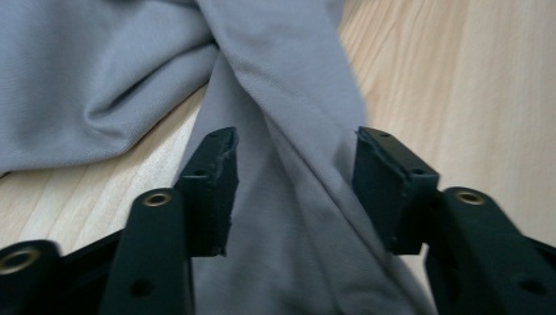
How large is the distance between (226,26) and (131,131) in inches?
2.54

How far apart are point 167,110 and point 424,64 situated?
0.14 m

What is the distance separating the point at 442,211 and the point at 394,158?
0.02 metres

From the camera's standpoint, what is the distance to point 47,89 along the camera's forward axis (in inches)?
4.92

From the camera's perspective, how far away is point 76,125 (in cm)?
12.4

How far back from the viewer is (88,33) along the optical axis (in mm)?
143

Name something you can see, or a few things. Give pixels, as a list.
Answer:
- grey garment (289, 163)

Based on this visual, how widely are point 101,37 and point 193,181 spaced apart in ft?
0.39

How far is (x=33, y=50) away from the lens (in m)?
0.13

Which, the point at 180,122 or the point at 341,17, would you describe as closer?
the point at 180,122

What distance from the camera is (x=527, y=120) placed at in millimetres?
153

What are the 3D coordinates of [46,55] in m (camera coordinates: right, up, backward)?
(-0.106, 0.047, -0.129)

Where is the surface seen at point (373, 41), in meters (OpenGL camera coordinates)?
(0.055, 0.067, -0.164)

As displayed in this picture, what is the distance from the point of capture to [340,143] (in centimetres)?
12.2

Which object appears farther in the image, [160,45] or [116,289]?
[160,45]

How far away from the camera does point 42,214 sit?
4.73 inches

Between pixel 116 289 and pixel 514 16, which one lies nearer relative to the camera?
pixel 116 289

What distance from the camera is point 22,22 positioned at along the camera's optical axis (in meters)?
0.13
